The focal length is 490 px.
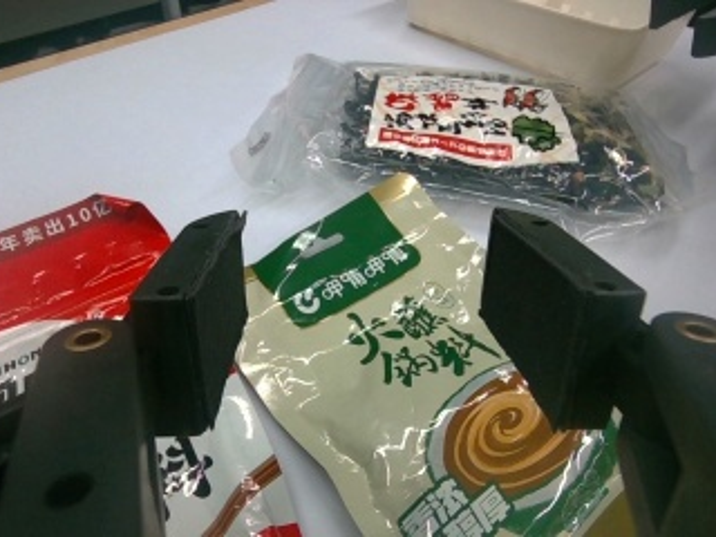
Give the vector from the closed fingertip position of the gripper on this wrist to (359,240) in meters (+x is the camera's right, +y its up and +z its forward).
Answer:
(0.001, 0.009, 0.136)

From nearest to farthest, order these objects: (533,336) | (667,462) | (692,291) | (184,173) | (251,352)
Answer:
(667,462) < (533,336) < (251,352) < (692,291) < (184,173)

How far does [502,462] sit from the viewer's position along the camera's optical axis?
16.3cm

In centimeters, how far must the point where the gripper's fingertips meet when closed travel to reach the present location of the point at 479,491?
9.9

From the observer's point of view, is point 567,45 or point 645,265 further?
point 567,45

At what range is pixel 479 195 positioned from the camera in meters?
0.269

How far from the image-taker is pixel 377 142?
11.38 inches

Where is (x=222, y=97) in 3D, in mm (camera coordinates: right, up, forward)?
(-103, 130, 363)

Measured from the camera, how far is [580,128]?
298 millimetres

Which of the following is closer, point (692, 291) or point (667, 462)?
point (667, 462)

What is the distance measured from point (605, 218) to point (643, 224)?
22 mm

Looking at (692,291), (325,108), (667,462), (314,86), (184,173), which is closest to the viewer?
(667,462)

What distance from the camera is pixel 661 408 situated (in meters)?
0.069

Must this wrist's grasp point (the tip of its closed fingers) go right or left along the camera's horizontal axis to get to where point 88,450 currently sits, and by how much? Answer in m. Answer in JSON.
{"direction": "left", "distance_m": 0.030}

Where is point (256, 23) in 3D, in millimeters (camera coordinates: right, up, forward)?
(-100, 240, 470)

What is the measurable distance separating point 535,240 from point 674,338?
0.099 ft

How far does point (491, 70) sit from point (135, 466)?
437 millimetres

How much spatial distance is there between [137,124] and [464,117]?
0.723 feet

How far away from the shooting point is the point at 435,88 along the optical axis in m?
0.336

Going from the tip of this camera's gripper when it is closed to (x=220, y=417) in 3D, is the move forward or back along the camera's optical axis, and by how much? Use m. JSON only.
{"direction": "forward", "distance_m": 0.067}

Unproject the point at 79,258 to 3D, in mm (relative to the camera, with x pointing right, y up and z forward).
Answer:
(-117, 4, 198)

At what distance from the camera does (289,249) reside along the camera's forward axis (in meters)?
0.238

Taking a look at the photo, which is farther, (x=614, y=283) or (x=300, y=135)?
(x=300, y=135)

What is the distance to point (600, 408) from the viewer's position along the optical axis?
8.7 cm

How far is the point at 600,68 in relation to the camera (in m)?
0.377

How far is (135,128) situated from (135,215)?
0.151m

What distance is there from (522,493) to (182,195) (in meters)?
0.226
